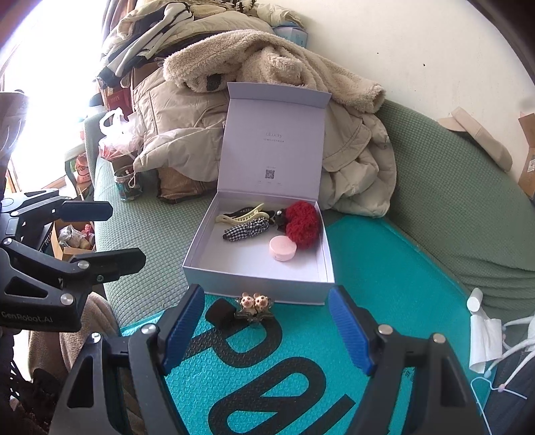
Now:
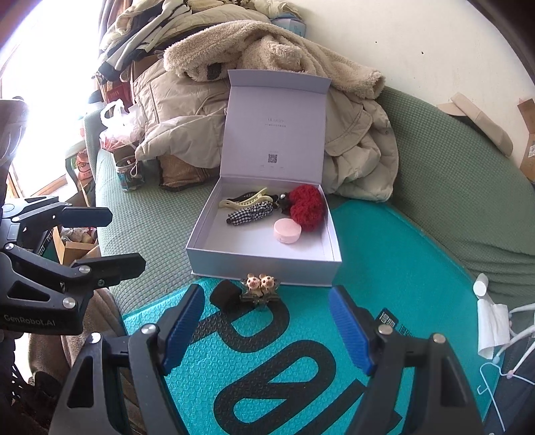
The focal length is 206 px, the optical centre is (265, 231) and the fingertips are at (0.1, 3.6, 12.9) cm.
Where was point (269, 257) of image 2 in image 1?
[263, 277]
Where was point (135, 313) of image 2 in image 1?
[133, 326]
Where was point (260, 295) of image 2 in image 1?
[253, 313]
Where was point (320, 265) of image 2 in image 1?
[313, 284]
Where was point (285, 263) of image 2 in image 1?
[279, 282]
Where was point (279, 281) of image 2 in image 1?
[273, 300]
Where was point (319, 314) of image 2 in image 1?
[311, 331]
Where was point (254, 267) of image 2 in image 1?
[248, 286]
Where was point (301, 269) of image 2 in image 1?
[295, 289]
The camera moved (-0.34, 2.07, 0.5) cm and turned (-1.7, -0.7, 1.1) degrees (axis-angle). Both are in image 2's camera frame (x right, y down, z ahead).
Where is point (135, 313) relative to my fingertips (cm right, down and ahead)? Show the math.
Match in image 1: (133, 326)
Lens distortion: too large to triangulate
Estimated depth ≈ 24.5 cm
Right of the camera ≈ -19.5 cm
Down from the camera ≈ 12.4 cm
Offset = (right, down, depth) - fingertips = (-19.5, 12.4, 24.5) - (0.1, 3.6, 12.9) = (-19.6, 8.8, 11.6) cm
Between the fingers? no
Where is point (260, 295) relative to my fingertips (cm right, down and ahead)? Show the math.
Match in image 1: (253, 313)
Lens distortion: too large to triangulate
Estimated depth ≈ 27.0 cm
Right of the camera ≈ -0.8 cm
Down from the camera ≈ 8.8 cm
Offset = (right, down, depth) - fingertips = (-0.8, 8.8, 27.0) - (0.1, 3.6, 12.9) = (-0.9, 5.2, 14.1) cm
Between the fingers? no
